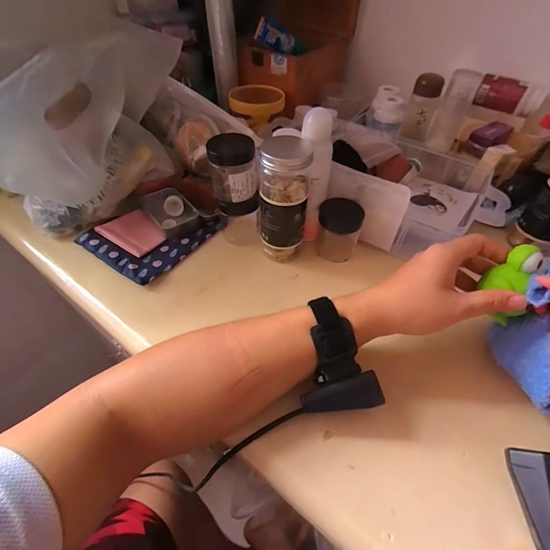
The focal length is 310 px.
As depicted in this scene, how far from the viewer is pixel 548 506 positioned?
219 mm

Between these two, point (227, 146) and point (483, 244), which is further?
point (227, 146)

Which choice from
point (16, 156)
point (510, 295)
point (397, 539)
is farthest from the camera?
point (16, 156)

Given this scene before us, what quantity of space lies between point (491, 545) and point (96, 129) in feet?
1.848

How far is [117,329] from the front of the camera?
0.356 m

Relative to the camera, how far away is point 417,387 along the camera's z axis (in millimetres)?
319

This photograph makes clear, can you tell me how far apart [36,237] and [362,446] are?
0.508 meters

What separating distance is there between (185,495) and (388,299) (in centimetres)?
54.5

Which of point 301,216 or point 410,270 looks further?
point 301,216

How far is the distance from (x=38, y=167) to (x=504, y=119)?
740mm

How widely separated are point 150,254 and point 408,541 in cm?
40.6

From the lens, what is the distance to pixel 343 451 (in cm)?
27.3

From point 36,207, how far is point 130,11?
407 mm

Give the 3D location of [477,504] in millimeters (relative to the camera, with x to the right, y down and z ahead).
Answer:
(164, 186, 249)

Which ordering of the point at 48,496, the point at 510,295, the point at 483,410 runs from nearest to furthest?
the point at 48,496
the point at 510,295
the point at 483,410

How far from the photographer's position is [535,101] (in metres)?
0.506

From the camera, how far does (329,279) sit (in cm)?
41.6

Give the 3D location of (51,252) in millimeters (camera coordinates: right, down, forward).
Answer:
(-331, -33, 456)

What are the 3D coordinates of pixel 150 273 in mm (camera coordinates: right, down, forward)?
(-162, -2, 398)

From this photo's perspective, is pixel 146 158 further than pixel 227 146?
Yes

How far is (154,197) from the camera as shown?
473 mm

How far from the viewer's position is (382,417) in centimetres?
28.7

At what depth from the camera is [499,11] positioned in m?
0.552
